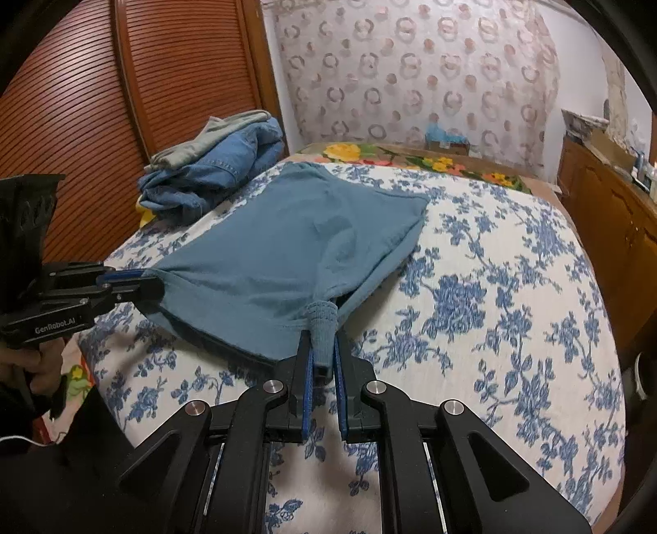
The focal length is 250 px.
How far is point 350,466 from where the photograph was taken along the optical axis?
110 mm

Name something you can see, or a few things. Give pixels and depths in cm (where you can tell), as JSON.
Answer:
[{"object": "slatted wooden door", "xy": [82, 103]}, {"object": "pants", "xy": [288, 247], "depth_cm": 23.9}]

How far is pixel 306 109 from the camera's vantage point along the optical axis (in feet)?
6.41

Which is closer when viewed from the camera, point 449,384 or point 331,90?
point 449,384

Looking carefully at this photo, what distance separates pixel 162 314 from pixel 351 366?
0.558 ft

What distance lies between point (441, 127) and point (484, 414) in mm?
2095

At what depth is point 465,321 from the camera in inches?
6.57

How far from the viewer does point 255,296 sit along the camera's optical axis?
0.19m

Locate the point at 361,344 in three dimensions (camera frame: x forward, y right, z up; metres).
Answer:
(0.170, 0.028, -0.050)

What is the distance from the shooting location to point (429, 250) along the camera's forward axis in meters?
0.23

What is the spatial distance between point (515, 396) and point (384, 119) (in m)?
2.15

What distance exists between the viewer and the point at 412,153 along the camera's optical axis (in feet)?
4.00

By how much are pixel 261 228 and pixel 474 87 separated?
2.03 m

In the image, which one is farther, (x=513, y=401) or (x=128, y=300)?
(x=128, y=300)

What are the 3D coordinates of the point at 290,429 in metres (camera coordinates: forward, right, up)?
(0.063, -0.009, -0.045)

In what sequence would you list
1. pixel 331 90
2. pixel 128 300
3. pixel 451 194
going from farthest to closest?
pixel 331 90 > pixel 451 194 > pixel 128 300

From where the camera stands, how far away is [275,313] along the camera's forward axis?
0.18 metres

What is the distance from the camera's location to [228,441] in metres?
0.05
